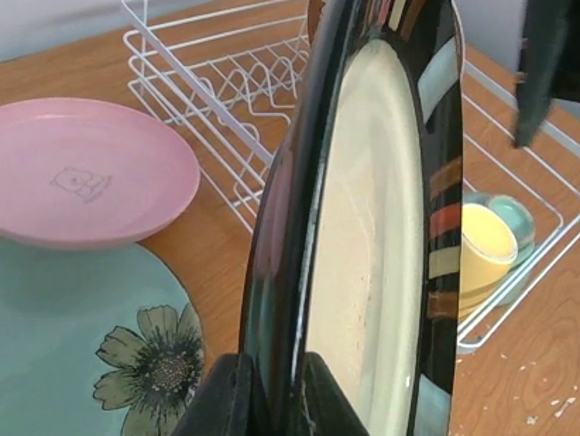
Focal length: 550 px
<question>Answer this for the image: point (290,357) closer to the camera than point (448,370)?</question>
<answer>yes</answer>
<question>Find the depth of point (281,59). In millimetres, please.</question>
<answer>The camera is 680 millimeters from point (281,59).</answer>
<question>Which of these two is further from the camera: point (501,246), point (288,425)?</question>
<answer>point (501,246)</answer>
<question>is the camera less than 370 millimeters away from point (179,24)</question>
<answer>no</answer>
